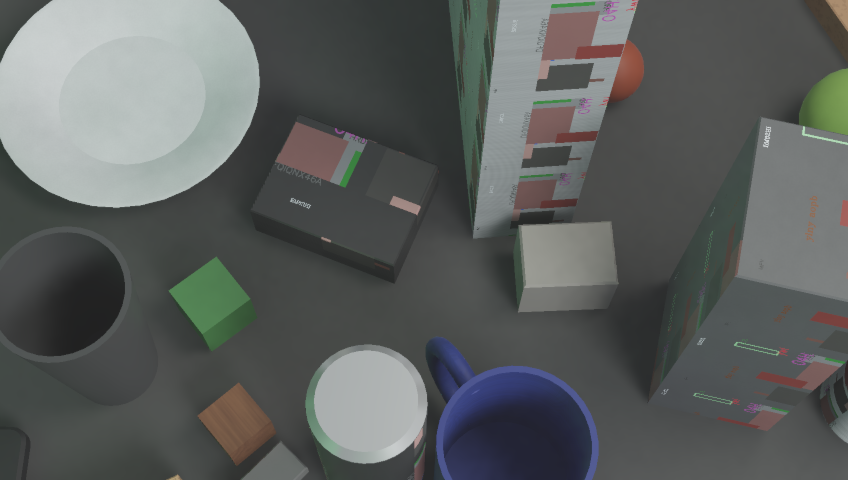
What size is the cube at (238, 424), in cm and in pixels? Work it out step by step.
Actual span ≈ 3.3 cm
Edge pixels: (218, 400), (257, 448)
Span in the image = √((257 − 218)² + (448 − 400)²) = 62 px
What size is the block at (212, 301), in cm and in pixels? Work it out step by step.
Actual span ≈ 4.1 cm
Edge pixels: (192, 274), (235, 332)
Span in the image = √((235 − 192)² + (332 − 274)²) = 72 px
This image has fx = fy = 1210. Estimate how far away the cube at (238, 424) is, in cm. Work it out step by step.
Distance from the camera = focal length × actual span ÷ span in the image = 1210 × 3.3 ÷ 62 = 64.4 cm
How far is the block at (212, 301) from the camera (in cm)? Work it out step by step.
Distance from the camera = focal length × actual span ÷ span in the image = 1210 × 4.1 ÷ 72 = 68.9 cm
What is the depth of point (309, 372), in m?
0.667
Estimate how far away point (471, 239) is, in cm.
69.8
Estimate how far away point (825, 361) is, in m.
0.541
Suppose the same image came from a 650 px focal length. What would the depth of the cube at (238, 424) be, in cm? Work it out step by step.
Distance from the camera = focal length × actual span ÷ span in the image = 650 × 3.3 ÷ 62 = 34.6 cm
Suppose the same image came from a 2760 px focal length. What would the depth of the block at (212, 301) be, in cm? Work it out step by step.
Distance from the camera = focal length × actual span ÷ span in the image = 2760 × 4.1 ÷ 72 = 157.2 cm
